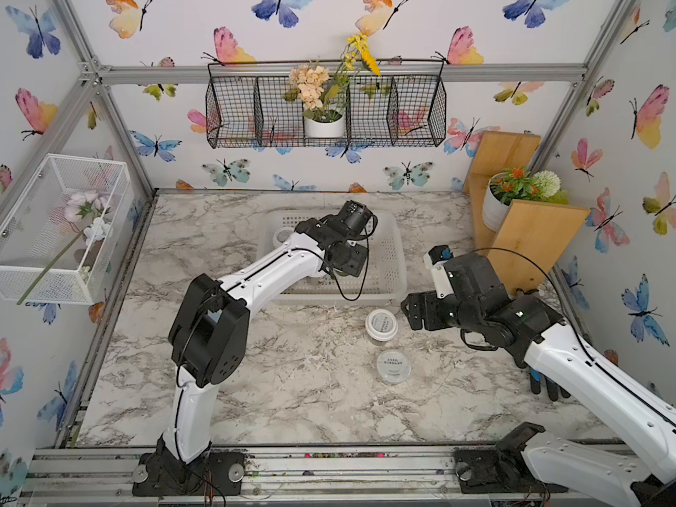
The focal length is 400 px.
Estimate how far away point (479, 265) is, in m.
0.591
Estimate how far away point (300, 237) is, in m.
0.644
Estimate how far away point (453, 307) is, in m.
0.665
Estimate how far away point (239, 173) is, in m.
1.216
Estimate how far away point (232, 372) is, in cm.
55.7
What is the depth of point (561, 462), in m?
0.576
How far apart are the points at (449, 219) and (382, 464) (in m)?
0.679
